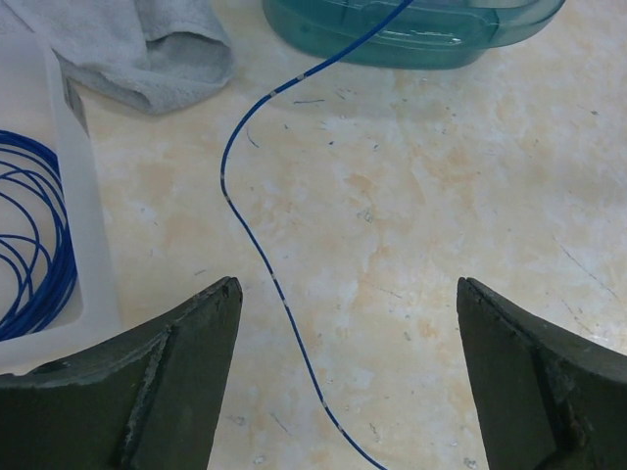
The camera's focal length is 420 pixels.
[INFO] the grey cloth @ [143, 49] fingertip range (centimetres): 24.5
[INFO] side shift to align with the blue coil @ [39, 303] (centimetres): 17.0 to the left
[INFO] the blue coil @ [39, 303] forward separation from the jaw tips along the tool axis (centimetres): 3.9
